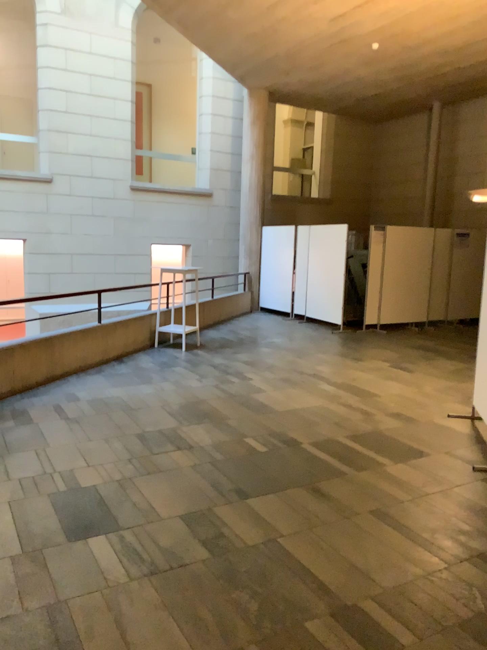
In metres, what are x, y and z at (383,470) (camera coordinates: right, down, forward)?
(0.99, 1.07, 3.79)

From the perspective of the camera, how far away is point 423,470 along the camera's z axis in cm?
381

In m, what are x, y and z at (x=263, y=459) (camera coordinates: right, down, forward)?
(0.15, 1.03, 3.92)

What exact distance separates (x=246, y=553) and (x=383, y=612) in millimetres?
711

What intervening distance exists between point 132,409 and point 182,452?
1.07 meters

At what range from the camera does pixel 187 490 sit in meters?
3.40

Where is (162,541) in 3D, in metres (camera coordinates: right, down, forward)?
(-0.42, 1.16, 2.82)

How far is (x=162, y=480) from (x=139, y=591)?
1131mm

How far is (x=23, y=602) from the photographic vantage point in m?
2.31

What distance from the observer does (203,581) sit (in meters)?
2.50

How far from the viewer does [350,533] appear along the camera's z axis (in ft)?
9.70

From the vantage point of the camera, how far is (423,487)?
3.54m

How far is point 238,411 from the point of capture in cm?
497

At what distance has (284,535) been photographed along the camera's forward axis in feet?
9.52

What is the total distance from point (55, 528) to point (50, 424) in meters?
1.64

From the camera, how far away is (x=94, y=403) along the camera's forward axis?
196 inches
